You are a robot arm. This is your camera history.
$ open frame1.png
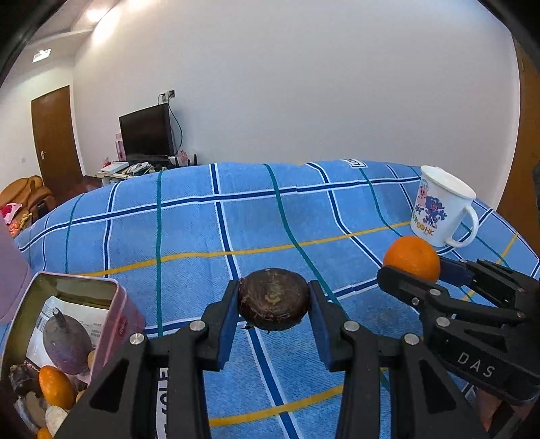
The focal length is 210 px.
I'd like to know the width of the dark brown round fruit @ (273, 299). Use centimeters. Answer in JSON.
{"value_cm": 3.6}
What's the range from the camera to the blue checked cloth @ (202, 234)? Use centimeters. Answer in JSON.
{"value_cm": 23.3}
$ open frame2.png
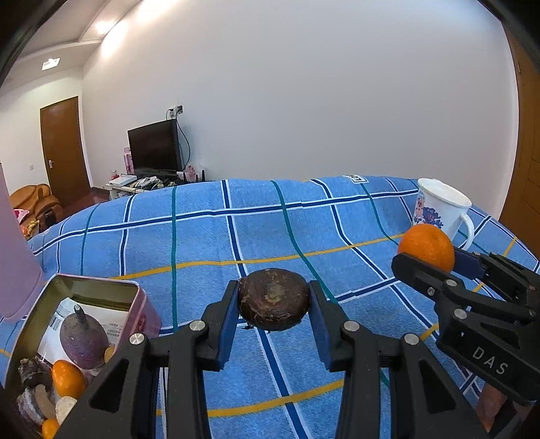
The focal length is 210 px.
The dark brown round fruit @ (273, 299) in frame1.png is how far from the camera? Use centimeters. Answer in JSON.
{"value_cm": 10.0}
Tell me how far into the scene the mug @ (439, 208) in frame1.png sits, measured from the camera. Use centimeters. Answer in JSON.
{"value_cm": 21.0}
